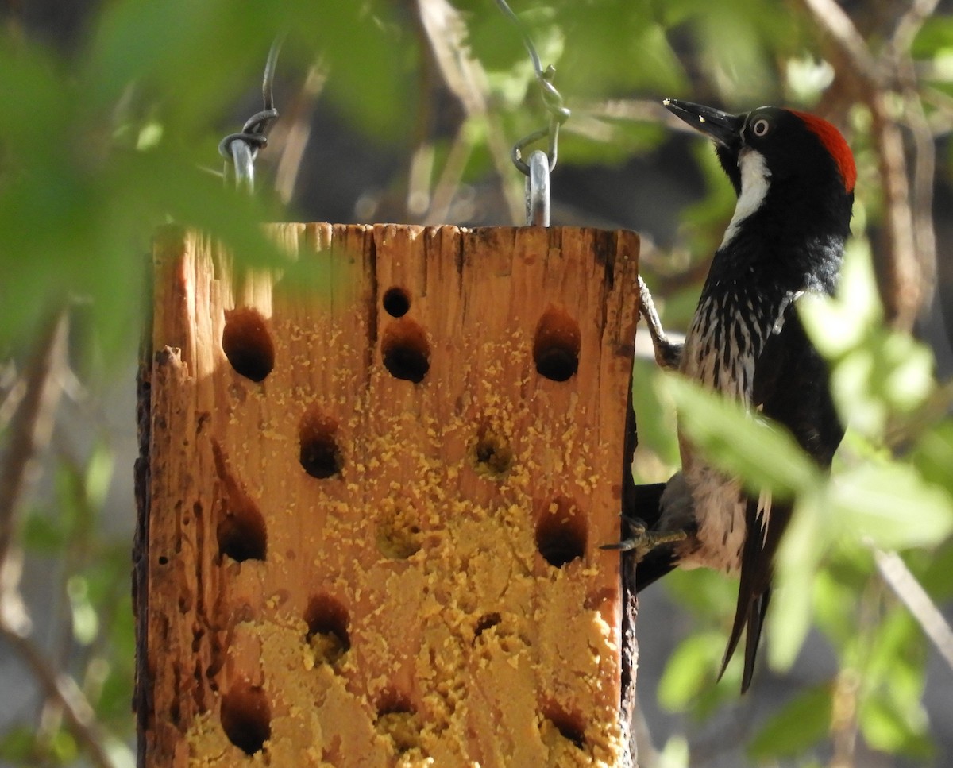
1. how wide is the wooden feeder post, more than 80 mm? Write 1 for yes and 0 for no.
1
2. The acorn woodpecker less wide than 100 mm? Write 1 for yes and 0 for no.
1
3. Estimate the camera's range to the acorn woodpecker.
Somewhere near 609 mm.
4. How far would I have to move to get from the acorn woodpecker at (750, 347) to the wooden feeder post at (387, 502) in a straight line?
167 mm
